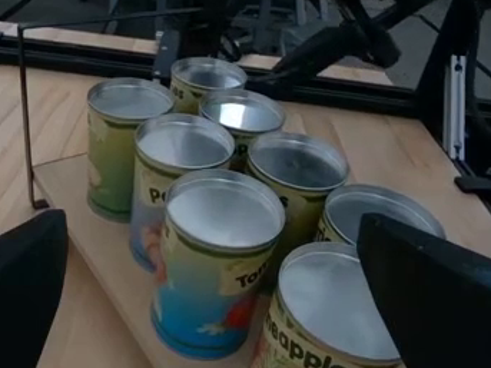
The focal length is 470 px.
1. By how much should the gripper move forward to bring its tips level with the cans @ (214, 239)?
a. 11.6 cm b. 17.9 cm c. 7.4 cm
a
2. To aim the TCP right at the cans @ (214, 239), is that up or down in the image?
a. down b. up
a
